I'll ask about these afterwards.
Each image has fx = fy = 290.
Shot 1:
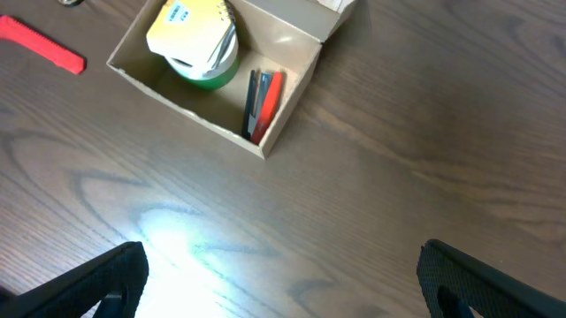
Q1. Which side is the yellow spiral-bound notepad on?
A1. left

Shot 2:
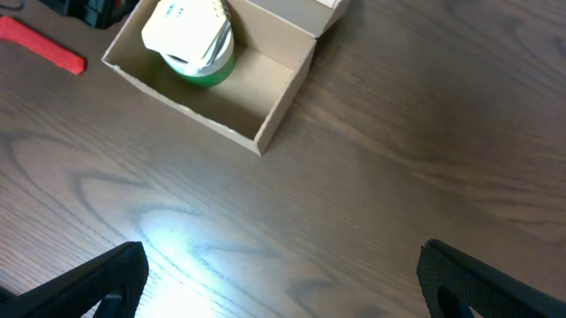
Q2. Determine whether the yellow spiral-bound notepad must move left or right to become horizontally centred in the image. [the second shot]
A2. right

